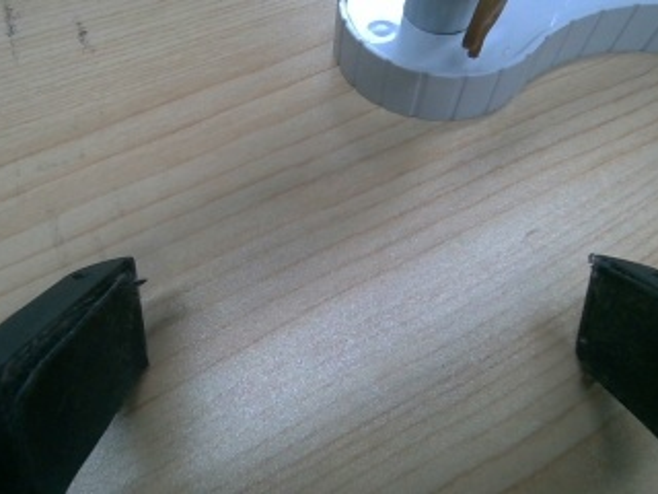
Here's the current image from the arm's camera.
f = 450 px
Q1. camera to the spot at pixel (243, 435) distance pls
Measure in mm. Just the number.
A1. 87

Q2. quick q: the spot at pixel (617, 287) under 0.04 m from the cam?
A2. no

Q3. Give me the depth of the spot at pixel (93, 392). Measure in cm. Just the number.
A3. 6.8

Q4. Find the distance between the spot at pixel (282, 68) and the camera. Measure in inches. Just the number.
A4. 5.2

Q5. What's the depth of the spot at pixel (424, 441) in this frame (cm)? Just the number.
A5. 8.8

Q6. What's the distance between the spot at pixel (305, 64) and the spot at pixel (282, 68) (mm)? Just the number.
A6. 7

